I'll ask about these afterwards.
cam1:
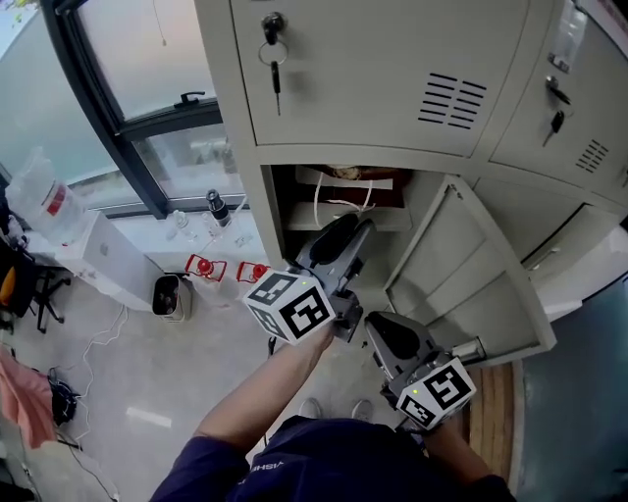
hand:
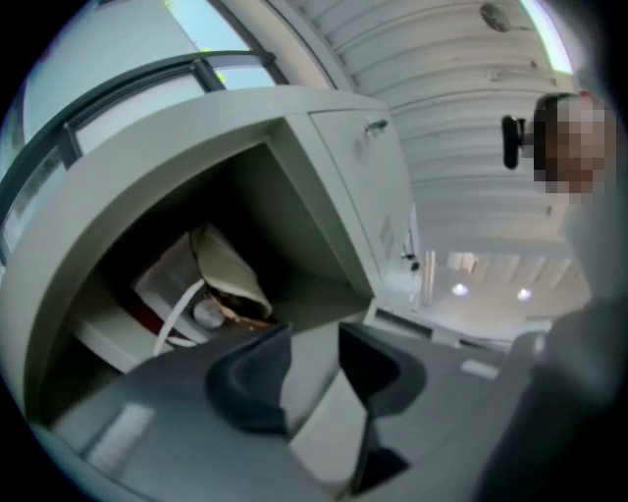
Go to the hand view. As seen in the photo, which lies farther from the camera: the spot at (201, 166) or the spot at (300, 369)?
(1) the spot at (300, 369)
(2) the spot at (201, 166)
(1)
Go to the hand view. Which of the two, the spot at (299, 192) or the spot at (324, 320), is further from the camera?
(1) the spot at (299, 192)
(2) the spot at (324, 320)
(2)
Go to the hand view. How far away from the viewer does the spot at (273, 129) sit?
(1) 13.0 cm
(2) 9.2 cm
(2)
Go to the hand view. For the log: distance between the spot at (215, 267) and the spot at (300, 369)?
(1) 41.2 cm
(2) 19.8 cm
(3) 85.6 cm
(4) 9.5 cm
(2)
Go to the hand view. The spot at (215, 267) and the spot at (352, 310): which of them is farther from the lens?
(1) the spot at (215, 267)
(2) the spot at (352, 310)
(2)
